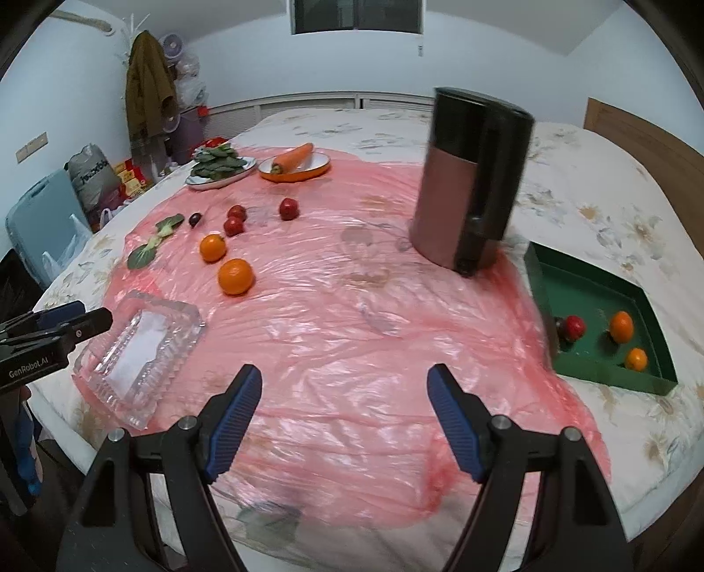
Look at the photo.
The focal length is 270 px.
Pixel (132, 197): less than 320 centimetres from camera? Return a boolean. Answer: True
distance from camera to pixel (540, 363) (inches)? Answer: ~8.7 inches.
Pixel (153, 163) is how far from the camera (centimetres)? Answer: ~146.4 centimetres.
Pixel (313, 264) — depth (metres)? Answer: ~0.335 metres.
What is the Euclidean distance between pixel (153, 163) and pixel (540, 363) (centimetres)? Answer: ~229.5 centimetres.
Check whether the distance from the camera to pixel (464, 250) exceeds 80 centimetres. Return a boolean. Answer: False
